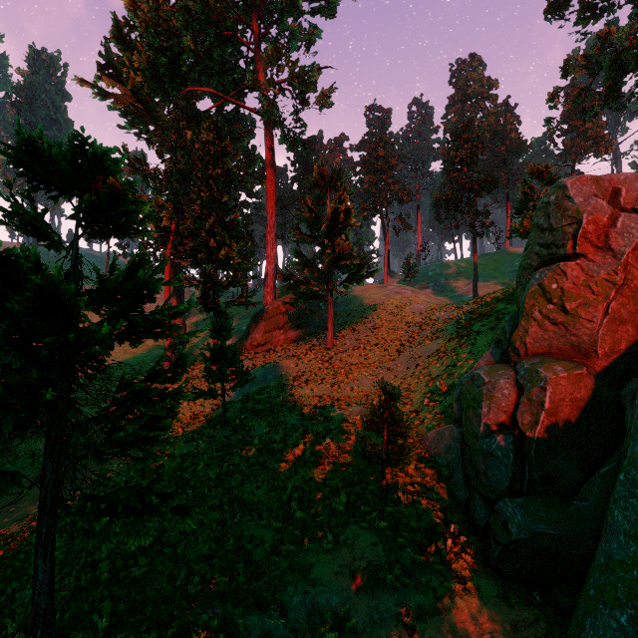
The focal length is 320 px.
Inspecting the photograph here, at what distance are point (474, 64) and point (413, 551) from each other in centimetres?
8658

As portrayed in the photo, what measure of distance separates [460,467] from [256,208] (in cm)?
5945

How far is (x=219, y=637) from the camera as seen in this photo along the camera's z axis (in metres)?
6.60

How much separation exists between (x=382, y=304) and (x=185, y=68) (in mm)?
34863

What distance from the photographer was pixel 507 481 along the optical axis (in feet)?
28.5

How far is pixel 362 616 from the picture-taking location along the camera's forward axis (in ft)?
23.4

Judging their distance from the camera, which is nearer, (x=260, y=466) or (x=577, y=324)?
(x=577, y=324)

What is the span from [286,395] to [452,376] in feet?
32.2

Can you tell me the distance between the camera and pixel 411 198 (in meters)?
53.0

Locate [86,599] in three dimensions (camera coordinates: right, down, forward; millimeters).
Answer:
(-5963, 7189, 8172)

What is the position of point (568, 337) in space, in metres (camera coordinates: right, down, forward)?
(7.80, 0.58, 9.97)

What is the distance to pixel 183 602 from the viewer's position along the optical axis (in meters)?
7.54

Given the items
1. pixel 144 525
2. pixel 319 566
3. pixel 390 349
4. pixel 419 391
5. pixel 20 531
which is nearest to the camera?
pixel 144 525

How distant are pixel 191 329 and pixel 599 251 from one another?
49249mm

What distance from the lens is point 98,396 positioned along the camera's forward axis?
27953 millimetres

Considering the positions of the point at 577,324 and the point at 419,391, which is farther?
the point at 419,391

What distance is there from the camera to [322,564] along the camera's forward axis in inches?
321

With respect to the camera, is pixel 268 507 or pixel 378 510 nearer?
pixel 378 510

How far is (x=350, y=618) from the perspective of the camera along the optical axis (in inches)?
279

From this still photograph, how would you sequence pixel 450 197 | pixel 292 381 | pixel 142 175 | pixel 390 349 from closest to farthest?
pixel 292 381
pixel 390 349
pixel 450 197
pixel 142 175

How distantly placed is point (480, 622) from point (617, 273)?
979cm

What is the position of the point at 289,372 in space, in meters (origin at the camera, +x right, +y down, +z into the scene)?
(-2.30, 4.17, 24.94)

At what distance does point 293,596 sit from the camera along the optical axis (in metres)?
7.45
